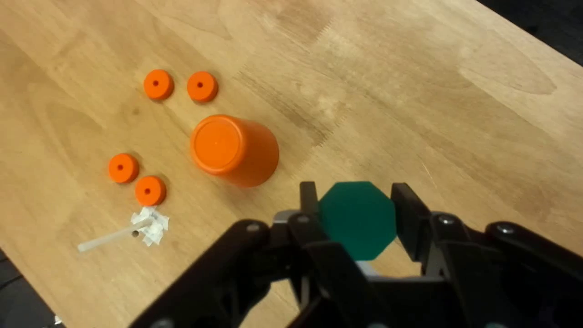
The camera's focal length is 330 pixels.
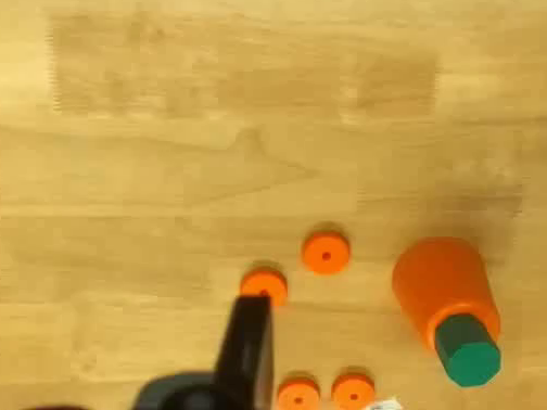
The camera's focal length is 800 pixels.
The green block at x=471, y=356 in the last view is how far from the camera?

I'd say 522 mm.

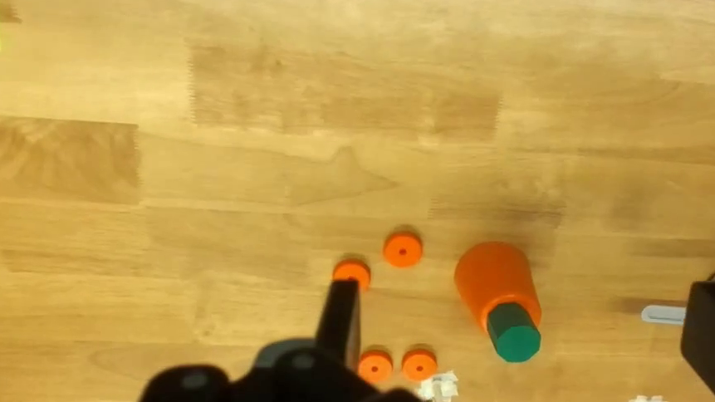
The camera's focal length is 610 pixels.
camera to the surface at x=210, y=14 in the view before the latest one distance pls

I'd estimate 551 mm.

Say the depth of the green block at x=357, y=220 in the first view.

Roughly 158 mm from the viewpoint.

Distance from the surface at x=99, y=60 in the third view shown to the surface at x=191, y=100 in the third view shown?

roughly 78 mm

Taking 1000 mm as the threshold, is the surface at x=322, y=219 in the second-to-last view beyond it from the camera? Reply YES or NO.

NO

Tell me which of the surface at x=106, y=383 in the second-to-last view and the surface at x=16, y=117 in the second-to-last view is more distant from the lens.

The surface at x=106, y=383 in the second-to-last view is more distant.

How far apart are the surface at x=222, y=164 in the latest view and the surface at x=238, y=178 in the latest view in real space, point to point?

Close to 19 mm.

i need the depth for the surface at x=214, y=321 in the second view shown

About 653 mm.

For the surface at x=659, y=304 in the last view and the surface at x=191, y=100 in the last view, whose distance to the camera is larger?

The surface at x=659, y=304 in the last view is the farther one.

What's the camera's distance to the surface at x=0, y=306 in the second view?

Maybe 637 mm.

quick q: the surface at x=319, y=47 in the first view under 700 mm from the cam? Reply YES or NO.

YES

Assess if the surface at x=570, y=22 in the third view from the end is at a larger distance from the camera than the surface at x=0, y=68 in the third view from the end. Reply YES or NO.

YES

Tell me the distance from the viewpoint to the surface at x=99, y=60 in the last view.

Estimated at 532 mm.

